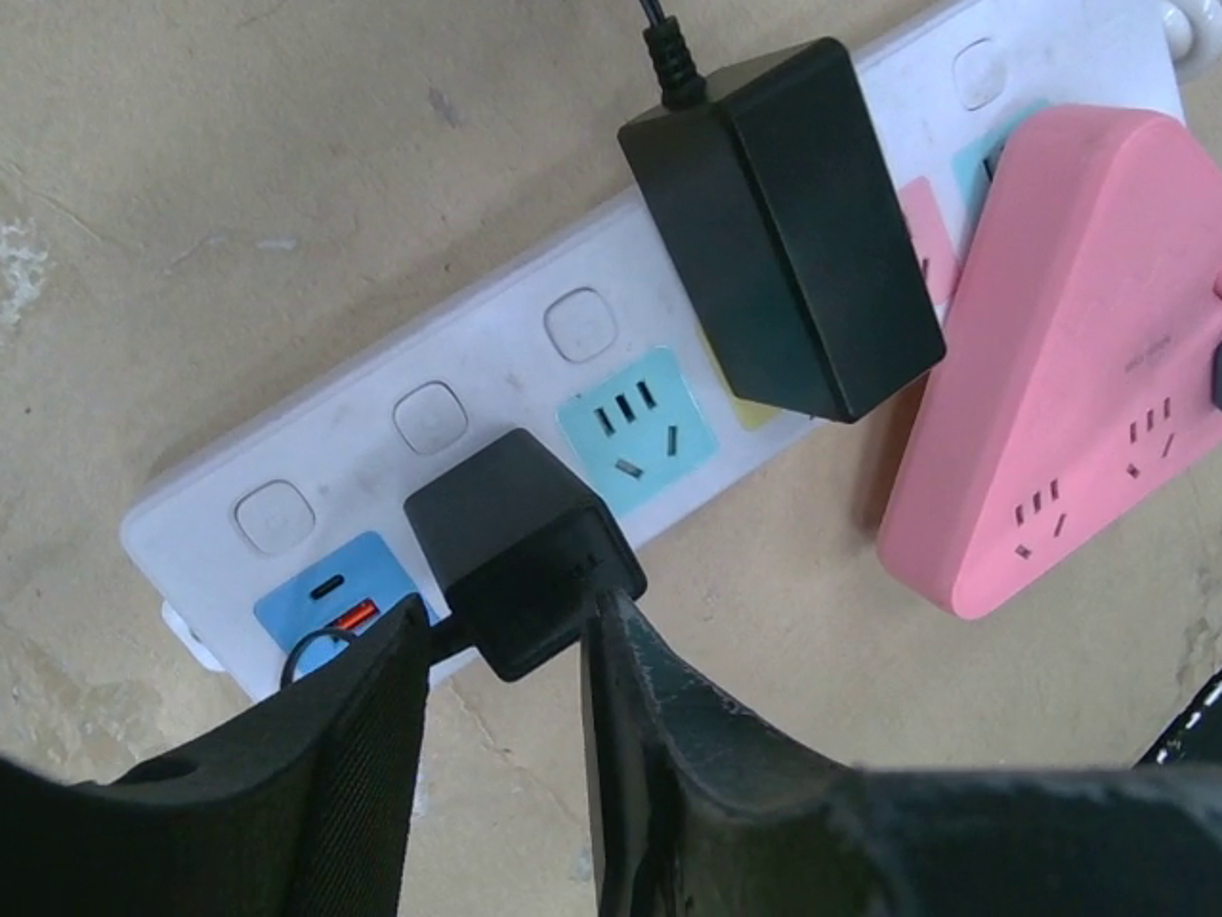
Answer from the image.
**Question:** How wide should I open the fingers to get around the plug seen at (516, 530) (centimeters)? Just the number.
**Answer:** 3.3

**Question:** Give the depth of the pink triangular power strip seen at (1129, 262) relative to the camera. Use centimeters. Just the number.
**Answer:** 19.8

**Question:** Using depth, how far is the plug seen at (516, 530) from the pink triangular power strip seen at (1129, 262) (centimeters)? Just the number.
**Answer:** 16.6

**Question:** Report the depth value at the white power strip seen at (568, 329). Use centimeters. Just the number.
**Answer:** 19.5

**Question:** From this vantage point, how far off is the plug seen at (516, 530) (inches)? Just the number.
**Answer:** 6.0

